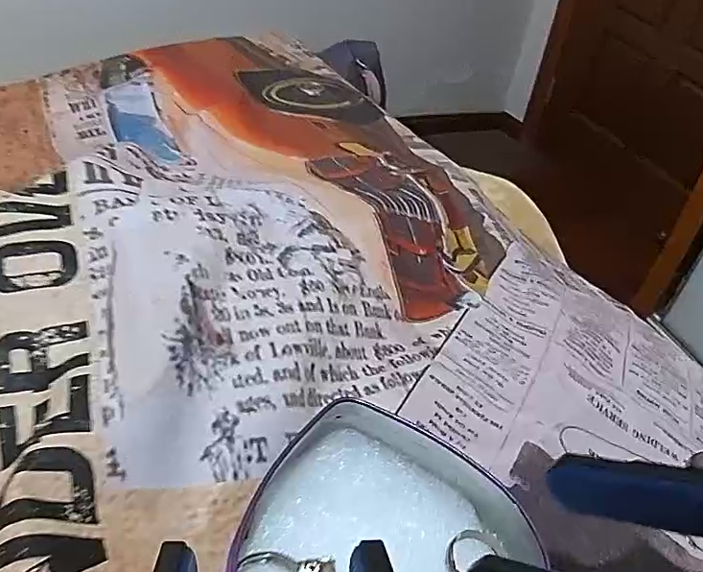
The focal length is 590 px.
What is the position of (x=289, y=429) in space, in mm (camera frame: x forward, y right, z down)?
(218, -23, 54)

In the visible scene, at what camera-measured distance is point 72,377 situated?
0.647 ft

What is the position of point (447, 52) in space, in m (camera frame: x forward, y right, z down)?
(1.865, 0.332, -0.793)

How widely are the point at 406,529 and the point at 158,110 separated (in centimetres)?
51.3

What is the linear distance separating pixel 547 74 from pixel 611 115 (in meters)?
0.306

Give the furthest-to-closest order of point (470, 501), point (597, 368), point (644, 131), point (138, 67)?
point (644, 131) > point (138, 67) > point (597, 368) > point (470, 501)

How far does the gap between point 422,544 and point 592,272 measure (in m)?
1.584

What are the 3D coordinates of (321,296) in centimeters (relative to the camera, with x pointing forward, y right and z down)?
(26.6, -1.3, 0.4)

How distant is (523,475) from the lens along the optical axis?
0.749ft

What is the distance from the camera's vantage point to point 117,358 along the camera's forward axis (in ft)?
0.682

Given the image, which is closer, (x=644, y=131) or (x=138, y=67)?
(x=138, y=67)

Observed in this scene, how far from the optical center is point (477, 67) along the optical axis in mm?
1991

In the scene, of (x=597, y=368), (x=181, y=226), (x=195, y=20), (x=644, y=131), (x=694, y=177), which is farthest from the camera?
(x=644, y=131)

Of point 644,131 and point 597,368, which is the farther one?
point 644,131

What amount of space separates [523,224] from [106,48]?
109.2 cm

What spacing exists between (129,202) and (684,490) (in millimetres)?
250

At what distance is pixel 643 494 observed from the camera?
0.466 ft

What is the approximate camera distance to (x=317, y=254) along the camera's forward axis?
0.285 metres

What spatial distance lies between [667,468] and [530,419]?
112 millimetres

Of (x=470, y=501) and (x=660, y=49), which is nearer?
(x=470, y=501)

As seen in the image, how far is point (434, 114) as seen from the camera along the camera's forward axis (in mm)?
2019

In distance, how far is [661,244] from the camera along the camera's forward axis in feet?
5.734

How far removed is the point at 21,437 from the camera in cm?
18.1
